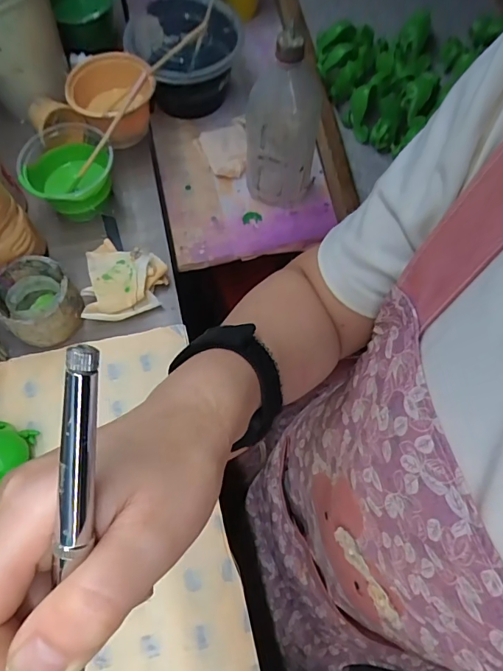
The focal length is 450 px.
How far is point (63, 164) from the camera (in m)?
0.55
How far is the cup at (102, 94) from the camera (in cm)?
60.9
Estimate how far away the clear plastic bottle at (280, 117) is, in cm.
55.9
